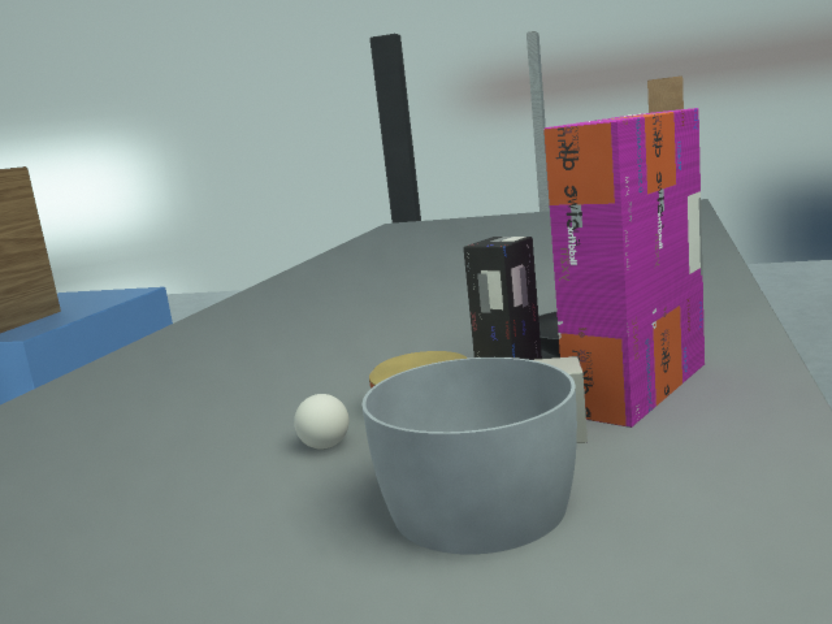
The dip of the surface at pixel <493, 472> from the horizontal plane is 86 deg.
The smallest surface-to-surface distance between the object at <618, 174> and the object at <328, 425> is 0.158 m.
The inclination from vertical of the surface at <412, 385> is 1 deg.
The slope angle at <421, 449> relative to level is 89 deg.
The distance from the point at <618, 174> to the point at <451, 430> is 0.197 m.
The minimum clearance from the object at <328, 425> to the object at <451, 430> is 0.077 m.
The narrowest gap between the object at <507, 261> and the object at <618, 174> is 0.041 m.
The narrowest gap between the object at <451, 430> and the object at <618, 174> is 0.080 m.
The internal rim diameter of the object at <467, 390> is 0.116 m.
